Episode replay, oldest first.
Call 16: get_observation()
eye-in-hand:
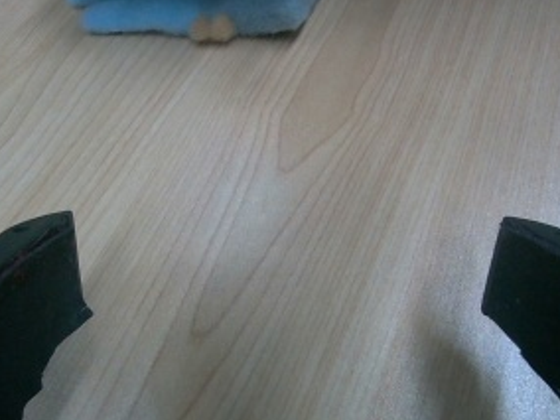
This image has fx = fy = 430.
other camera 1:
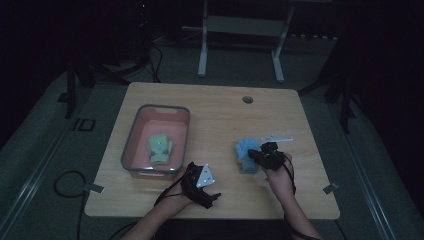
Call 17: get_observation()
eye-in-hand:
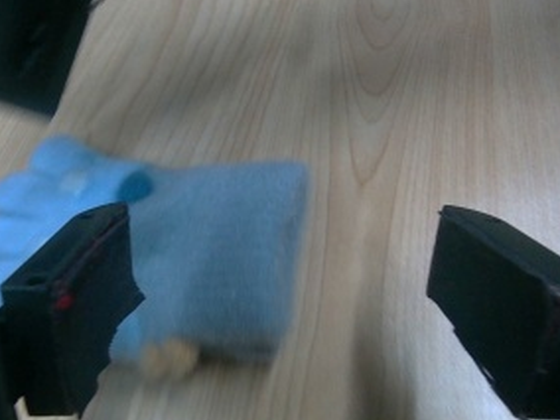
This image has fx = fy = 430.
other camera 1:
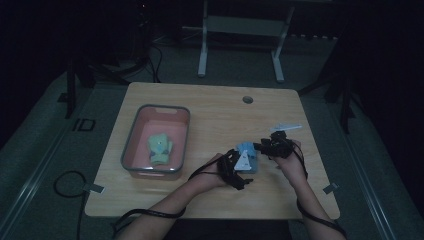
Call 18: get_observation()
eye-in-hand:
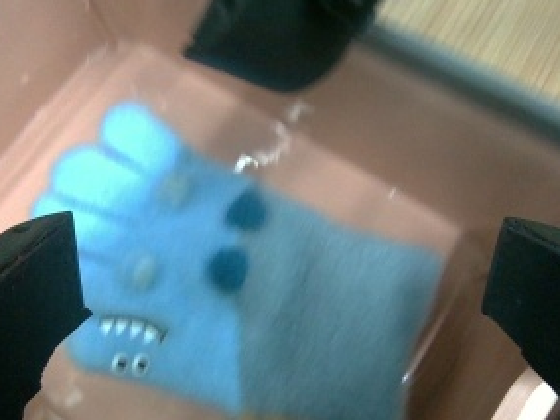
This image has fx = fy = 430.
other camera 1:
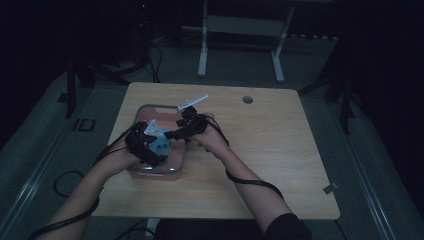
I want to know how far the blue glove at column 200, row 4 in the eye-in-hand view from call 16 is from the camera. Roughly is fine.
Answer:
From where the picture was taken, the blue glove at column 200, row 4 in the eye-in-hand view from call 16 is about 7 inches away.
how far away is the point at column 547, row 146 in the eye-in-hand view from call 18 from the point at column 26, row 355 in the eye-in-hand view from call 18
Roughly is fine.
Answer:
Taking depth into account, the point at column 26, row 355 in the eye-in-hand view from call 18 and the point at column 547, row 146 in the eye-in-hand view from call 18 are 5 inches apart.
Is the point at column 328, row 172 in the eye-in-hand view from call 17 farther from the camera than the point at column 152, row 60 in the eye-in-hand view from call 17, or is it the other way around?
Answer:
Of the point at column 328, row 172 in the eye-in-hand view from call 17 and the point at column 152, row 60 in the eye-in-hand view from call 17, the more remote from the camera is the point at column 152, row 60 in the eye-in-hand view from call 17.
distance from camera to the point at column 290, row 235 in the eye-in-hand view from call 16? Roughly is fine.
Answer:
The scene depth at the point at column 290, row 235 in the eye-in-hand view from call 16 is 5 inches.
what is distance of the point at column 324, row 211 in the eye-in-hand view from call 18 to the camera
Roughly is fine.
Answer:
The point at column 324, row 211 in the eye-in-hand view from call 18 sits 8 inches from the camera.
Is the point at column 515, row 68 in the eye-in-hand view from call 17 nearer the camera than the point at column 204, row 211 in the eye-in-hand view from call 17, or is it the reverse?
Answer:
Depth-wise, of the point at column 515, row 68 in the eye-in-hand view from call 17 and the point at column 204, row 211 in the eye-in-hand view from call 17, the nearer is the point at column 204, row 211 in the eye-in-hand view from call 17.
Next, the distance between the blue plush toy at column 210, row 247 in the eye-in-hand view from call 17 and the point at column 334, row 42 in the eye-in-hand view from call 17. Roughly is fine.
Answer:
The distance separating the blue plush toy at column 210, row 247 in the eye-in-hand view from call 17 and the point at column 334, row 42 in the eye-in-hand view from call 17 is roughly 5 inches.
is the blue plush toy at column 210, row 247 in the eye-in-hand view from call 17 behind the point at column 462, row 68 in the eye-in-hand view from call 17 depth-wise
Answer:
no
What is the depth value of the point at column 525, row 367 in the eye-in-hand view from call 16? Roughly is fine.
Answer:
Seen from the camera, the point at column 525, row 367 in the eye-in-hand view from call 16 lies at a depth of 4 inches.
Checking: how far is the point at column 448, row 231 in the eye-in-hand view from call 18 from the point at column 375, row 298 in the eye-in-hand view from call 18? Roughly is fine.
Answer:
distance from the point at column 448, row 231 in the eye-in-hand view from call 18 to the point at column 375, row 298 in the eye-in-hand view from call 18 is roughly 2 inches
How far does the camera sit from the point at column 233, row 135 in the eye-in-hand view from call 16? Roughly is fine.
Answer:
As far as I can tell, the point at column 233, row 135 in the eye-in-hand view from call 16 is 6 inches from the camera.
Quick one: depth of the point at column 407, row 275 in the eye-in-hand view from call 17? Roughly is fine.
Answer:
The camera sees the point at column 407, row 275 in the eye-in-hand view from call 17 at a depth of 6 inches.
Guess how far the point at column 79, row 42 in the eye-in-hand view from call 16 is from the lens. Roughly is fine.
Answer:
The scene depth at the point at column 79, row 42 in the eye-in-hand view from call 16 is 8 inches.
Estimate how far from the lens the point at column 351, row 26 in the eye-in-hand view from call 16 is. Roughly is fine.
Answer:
Measured from the camera, the point at column 351, row 26 in the eye-in-hand view from call 16 is 7 inches away.
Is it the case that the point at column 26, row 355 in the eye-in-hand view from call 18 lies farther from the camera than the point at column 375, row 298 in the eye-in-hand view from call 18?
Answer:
no
